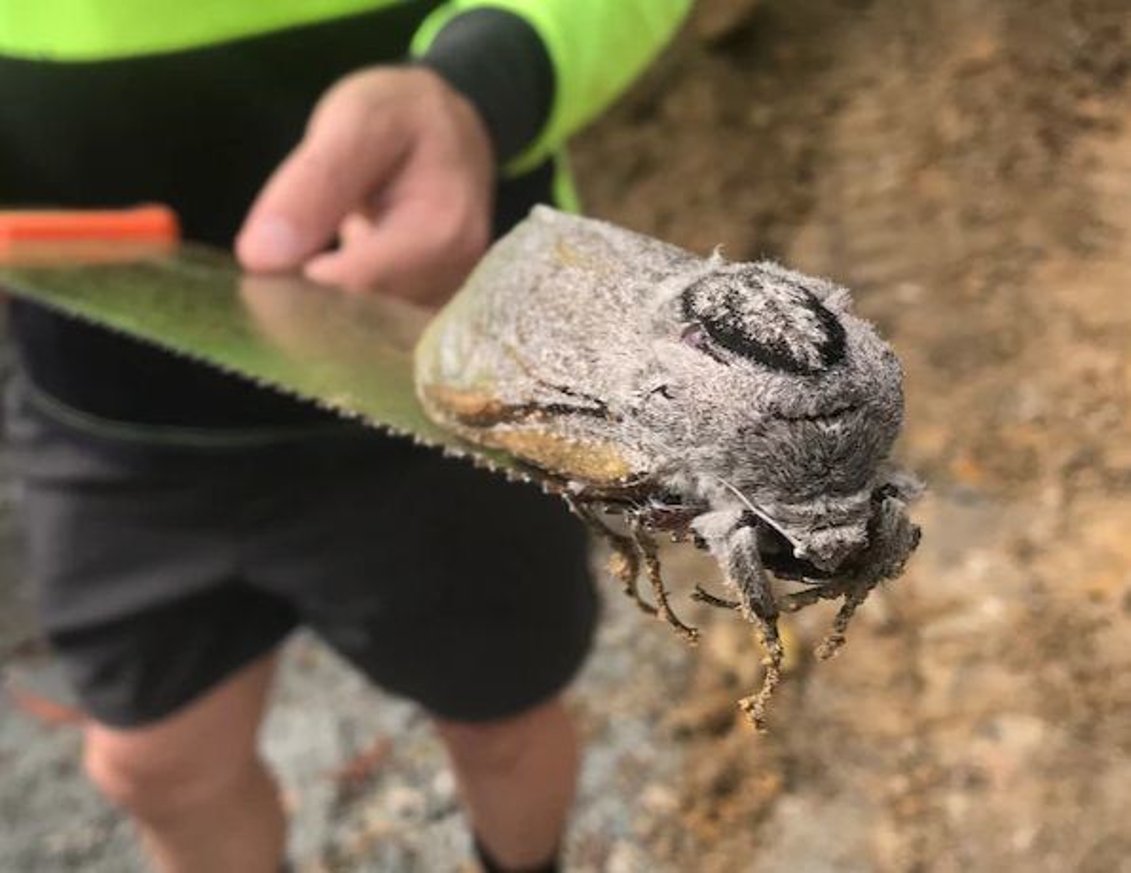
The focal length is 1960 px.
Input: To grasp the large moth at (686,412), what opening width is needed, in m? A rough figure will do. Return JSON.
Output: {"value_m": 0.07}
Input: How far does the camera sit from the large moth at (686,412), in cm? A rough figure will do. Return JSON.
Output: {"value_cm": 37}
